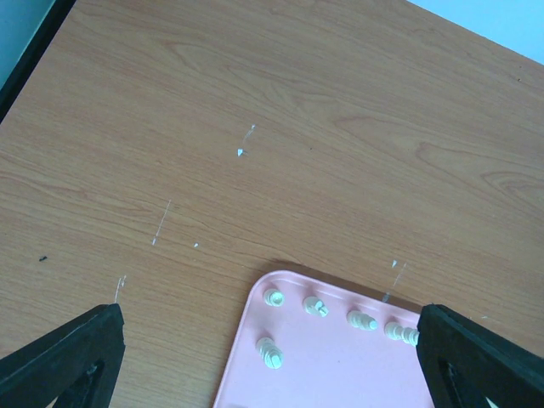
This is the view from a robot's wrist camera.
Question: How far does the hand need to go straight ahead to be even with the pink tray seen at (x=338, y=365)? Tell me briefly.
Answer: Around 15.9 cm to go.

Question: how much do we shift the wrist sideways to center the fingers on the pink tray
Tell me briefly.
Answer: Maybe 6.7 cm right.

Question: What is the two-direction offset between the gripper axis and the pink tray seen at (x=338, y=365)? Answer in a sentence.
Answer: You'd move 6.7 cm right and 20.9 cm down.

